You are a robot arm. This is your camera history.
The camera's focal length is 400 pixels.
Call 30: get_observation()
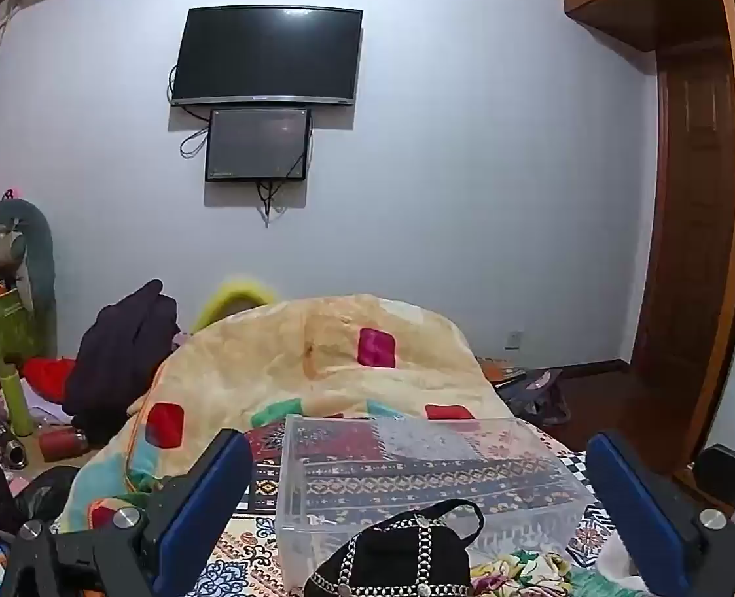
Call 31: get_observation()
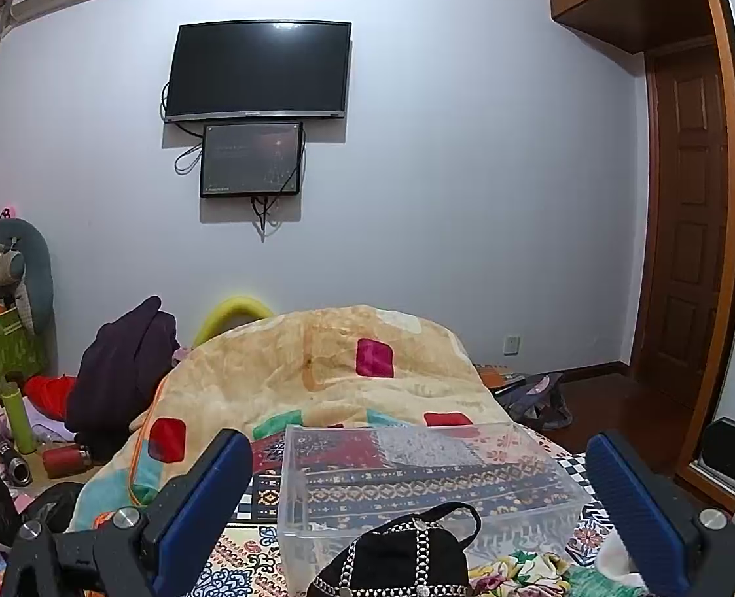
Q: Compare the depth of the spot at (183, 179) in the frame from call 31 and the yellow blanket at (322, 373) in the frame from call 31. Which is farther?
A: the spot at (183, 179) in the frame from call 31
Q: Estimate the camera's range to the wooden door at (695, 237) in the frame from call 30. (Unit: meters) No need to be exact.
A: approx. 1.6 metres
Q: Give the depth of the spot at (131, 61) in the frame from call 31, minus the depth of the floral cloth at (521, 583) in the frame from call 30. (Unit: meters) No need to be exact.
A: 1.1 metres
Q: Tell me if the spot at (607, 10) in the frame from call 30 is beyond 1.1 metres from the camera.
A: yes
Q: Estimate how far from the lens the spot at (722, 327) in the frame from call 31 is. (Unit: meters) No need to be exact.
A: approx. 0.9 metres
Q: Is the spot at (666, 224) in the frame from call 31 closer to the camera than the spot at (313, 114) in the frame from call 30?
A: no
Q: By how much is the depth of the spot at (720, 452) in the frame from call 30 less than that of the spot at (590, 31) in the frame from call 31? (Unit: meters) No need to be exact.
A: 1.5 metres
